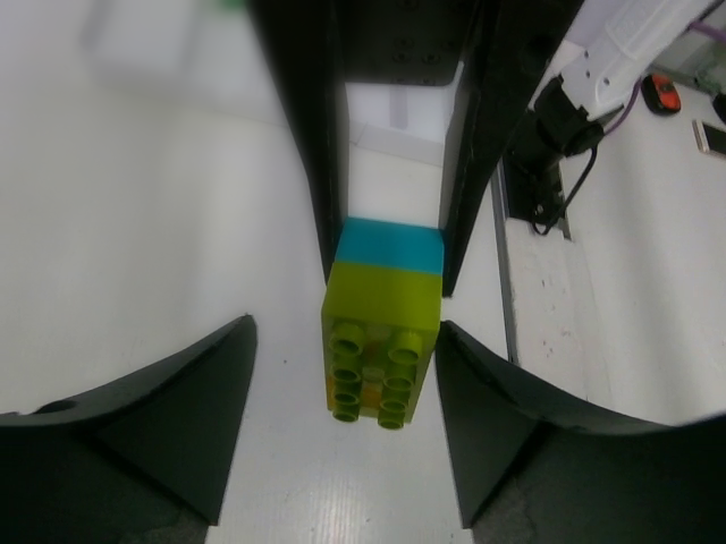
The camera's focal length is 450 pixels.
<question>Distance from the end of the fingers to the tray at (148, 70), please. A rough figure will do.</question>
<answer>43 centimeters</answer>
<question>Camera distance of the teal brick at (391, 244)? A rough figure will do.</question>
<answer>13 centimeters</answer>
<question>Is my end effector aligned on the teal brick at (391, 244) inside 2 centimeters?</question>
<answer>no</answer>
